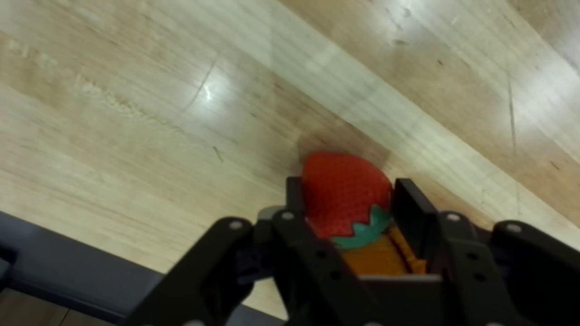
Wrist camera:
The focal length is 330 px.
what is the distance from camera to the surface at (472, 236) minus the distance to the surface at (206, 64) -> Just about -42 mm.
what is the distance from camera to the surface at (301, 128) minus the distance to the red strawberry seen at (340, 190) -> Just about 23 mm.
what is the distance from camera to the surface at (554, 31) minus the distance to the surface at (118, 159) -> Just about -41 mm.
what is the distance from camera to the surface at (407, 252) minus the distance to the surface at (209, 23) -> Just about 29 mm.
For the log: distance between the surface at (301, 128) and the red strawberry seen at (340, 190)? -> About 42 mm.
